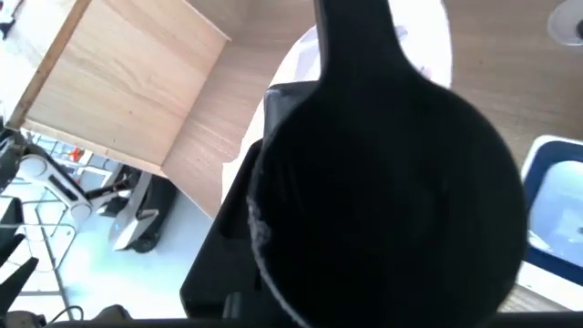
[request] Guess how far the spot at (187, 205) is from the lens. Roughly is fine.
[reply] 1.7 meters
[request] Quick sanity check: the spot at (47, 259) more than 1.2 meters out from the camera? Reply YES or NO.
[reply] YES
[request] does the camera sit more than 1 meter from the spot at (66, 230)
Reply YES or NO.
[reply] YES
[request] Find the distance between the spot at (86, 240) and the camera. Roughly is fine.
[reply] 2.2 meters
[request] does the spot at (53, 247) sit further than 5 meters away from the lens
Reply YES or NO.
[reply] NO
[request] How far off is the spot at (82, 72) from whoever took this picture? Roughly is fine.
[reply] 0.5 meters
[request] depth of the spot at (167, 166)
Roughly is fine.
[reply] 0.6 meters
